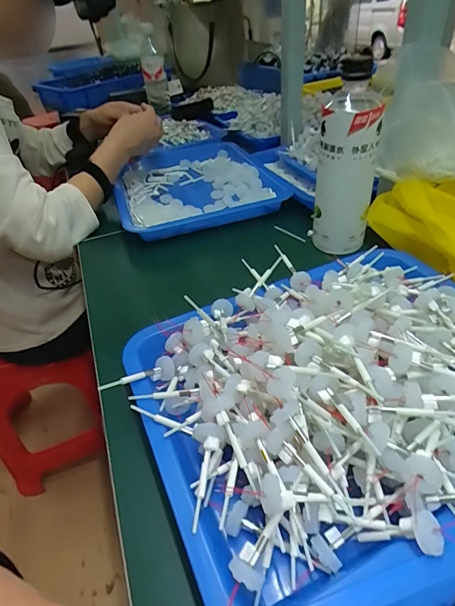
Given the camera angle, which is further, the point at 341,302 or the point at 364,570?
the point at 341,302

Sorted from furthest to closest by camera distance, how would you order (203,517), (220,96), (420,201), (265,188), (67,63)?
(67,63) > (220,96) > (265,188) > (420,201) > (203,517)

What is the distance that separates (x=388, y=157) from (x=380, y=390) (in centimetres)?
41.1

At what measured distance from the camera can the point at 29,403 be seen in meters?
1.280

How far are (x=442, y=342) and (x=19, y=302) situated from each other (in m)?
0.686

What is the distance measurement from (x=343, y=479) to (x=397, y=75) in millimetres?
435

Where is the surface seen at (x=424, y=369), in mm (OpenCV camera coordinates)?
(134, 45, 264)

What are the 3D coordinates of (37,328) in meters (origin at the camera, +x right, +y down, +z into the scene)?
(-0.366, 0.048, 0.748)

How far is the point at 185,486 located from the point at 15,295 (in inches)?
23.39

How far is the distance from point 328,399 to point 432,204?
280mm

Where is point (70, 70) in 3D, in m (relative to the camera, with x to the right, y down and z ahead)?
(-0.794, -1.181, 1.968)

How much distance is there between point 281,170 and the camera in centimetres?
72.2

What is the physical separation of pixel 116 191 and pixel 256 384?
47.3 centimetres

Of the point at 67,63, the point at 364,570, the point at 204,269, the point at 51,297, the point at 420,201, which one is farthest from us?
the point at 67,63

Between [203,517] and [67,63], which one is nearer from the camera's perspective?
[203,517]

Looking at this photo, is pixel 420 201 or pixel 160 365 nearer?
pixel 160 365

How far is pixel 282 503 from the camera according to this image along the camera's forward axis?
0.221 meters

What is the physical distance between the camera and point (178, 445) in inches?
11.19

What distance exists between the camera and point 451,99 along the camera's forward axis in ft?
1.346

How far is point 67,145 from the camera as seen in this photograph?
0.870 m

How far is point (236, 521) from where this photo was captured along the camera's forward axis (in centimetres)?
25.1

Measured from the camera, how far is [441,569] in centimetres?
20.7

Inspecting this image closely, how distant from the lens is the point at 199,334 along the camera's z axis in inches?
13.46
